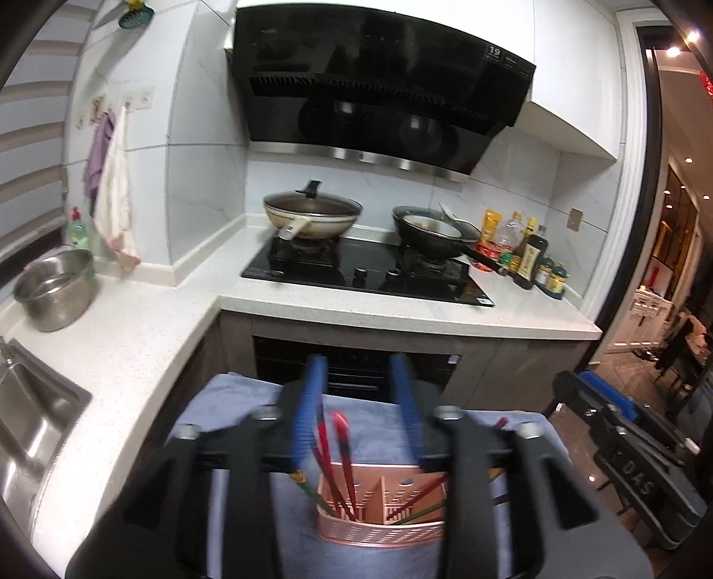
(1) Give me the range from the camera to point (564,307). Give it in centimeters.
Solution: 88.9
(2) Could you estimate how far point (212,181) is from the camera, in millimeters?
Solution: 723
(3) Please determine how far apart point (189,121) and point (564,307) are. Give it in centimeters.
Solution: 141.8
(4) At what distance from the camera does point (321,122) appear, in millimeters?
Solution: 828
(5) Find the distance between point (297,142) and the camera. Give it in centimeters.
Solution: 90.2
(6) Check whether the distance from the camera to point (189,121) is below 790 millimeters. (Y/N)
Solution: Y
